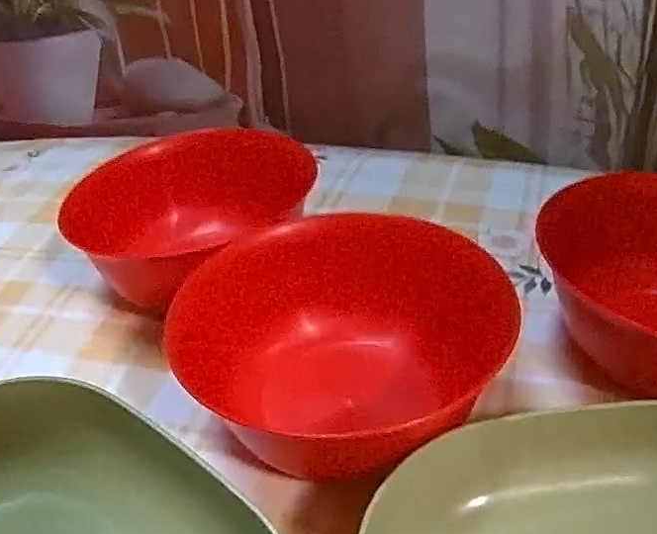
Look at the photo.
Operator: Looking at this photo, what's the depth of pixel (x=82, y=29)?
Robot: about 22.9 inches
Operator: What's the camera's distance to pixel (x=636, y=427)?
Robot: about 8.9 inches
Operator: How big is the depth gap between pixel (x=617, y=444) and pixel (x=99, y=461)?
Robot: about 1.3 inches
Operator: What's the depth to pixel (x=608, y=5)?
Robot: about 17.4 inches
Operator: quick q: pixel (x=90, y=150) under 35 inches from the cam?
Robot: yes
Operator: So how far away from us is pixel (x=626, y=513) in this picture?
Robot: about 8.7 inches
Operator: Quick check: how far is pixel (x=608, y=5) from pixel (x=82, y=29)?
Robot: about 16.0 inches
